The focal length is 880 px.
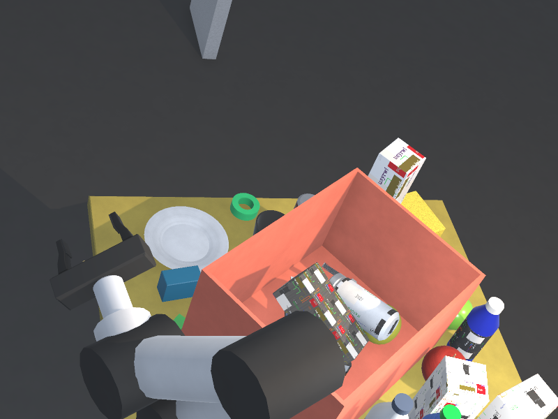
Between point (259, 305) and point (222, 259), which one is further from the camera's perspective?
point (259, 305)

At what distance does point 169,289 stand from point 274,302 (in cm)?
20.5

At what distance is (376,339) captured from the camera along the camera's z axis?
153.1 centimetres

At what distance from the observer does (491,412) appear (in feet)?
4.693

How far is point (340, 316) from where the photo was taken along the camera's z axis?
1.483m

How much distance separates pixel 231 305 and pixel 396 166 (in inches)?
19.83

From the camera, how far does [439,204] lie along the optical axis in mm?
1930

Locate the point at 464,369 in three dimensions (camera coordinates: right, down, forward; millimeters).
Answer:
(294, 253, 1395)

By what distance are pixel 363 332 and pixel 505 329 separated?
142.1cm

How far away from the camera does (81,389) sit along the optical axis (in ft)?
7.467

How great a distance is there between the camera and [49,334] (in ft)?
7.733

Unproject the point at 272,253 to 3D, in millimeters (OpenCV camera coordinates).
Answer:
(-12, 78, 1545)

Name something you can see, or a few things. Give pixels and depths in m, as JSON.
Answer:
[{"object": "jar", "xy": [366, 308], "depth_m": 1.527}, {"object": "bottle", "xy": [477, 328], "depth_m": 1.579}, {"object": "box", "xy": [324, 306], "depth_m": 1.452}]

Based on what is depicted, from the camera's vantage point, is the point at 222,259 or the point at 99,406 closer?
the point at 99,406

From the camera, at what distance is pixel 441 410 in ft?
4.432

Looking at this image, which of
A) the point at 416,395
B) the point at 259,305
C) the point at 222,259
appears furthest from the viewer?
the point at 259,305

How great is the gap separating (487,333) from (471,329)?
0.030 metres

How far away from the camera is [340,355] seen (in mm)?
1035
